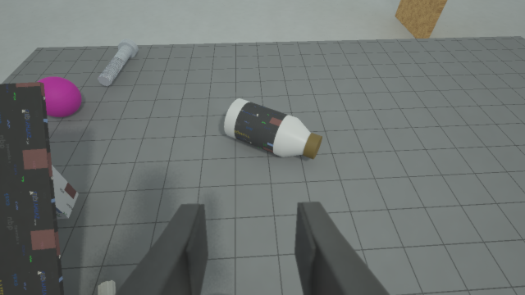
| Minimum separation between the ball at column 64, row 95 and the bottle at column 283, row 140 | 0.221 meters |
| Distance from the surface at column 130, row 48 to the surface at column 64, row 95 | 0.172 meters |
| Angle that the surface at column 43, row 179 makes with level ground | 44 degrees |
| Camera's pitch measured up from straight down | 42 degrees |
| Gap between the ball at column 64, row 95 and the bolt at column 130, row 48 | 0.038 meters |
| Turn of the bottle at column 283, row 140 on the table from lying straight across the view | 28 degrees |
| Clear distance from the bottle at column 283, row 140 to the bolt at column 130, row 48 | 0.228 meters |
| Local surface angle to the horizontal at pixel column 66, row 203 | 90 degrees |
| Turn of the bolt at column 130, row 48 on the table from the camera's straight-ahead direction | 1 degree |
